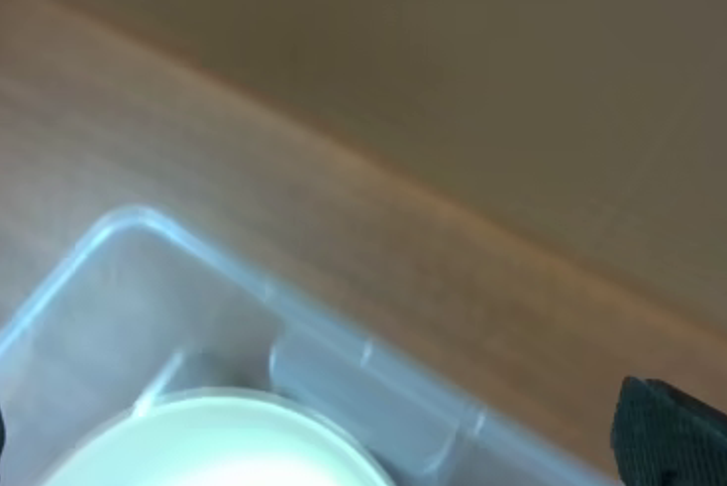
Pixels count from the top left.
required lateral move for the container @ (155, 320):
left
jaw tips to the container forward along the gripper's axis (millimetres):
262
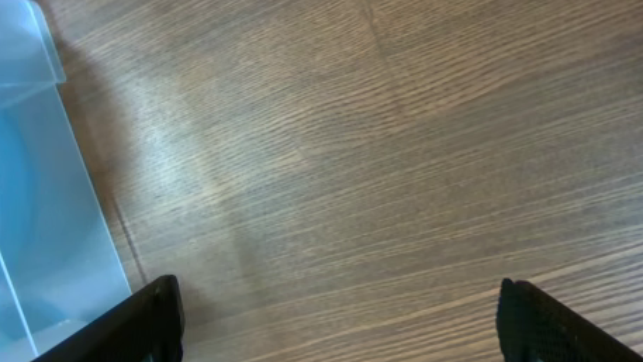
required lateral move for the container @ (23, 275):
left
jaw tips to the container forward along the gripper's axis (millimetres):
121
